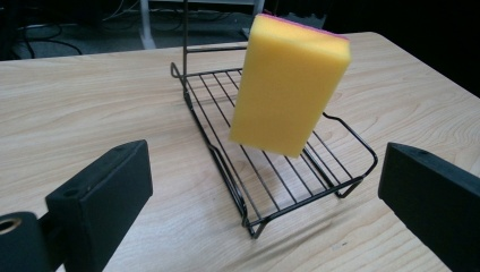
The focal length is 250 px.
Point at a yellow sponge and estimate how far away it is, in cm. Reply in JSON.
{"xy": [297, 58], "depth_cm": 16.0}
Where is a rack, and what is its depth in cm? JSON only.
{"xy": [274, 183], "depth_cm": 25.5}
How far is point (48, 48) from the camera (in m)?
1.316
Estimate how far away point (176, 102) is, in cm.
30.7
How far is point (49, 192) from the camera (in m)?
0.207
